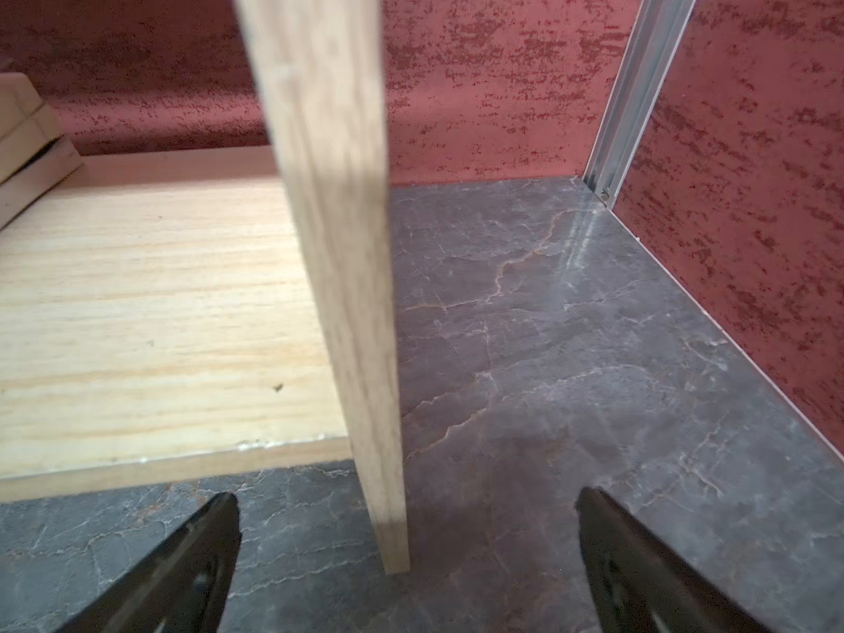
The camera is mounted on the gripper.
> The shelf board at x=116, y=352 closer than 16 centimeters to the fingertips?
yep
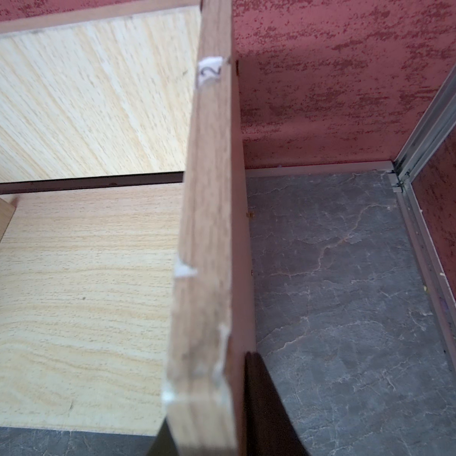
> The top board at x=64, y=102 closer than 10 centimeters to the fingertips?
nope
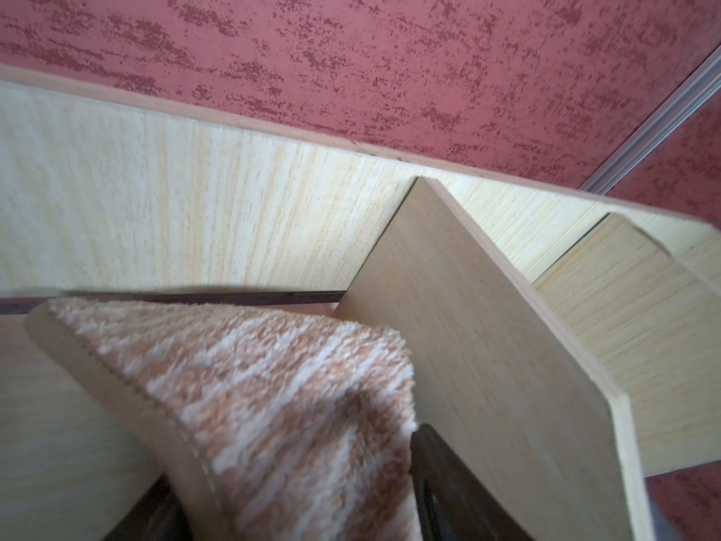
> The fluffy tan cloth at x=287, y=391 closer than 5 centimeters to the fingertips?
yep
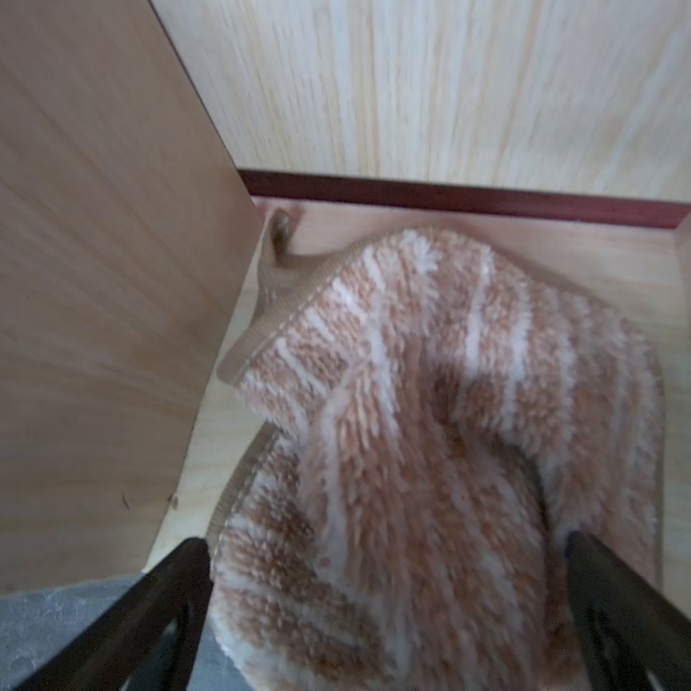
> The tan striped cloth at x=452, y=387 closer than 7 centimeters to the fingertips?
yep
